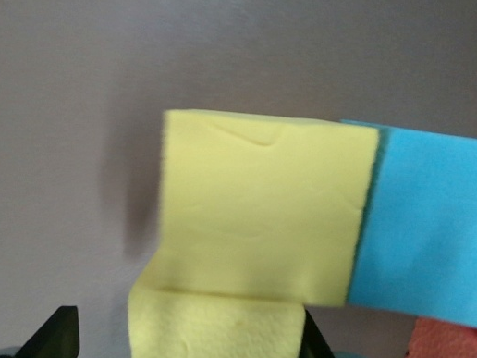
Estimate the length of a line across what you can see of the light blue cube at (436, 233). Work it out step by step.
Real size ≈ 5.8 cm
Edge pixels: (423, 314), (452, 137)
Size in pixels = √((452 − 423)² + (314 − 137)²) = 179 px
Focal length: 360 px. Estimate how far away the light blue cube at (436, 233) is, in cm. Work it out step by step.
Distance from the camera = focal length × real size ÷ size in pixels = 360 × 5.8 ÷ 179 = 11.7 cm
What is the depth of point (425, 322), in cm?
17.1
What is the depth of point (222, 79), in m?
0.160
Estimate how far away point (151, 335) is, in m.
0.122
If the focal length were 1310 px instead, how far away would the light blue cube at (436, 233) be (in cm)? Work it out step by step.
Distance from the camera = focal length × real size ÷ size in pixels = 1310 × 5.8 ÷ 179 = 42.4 cm
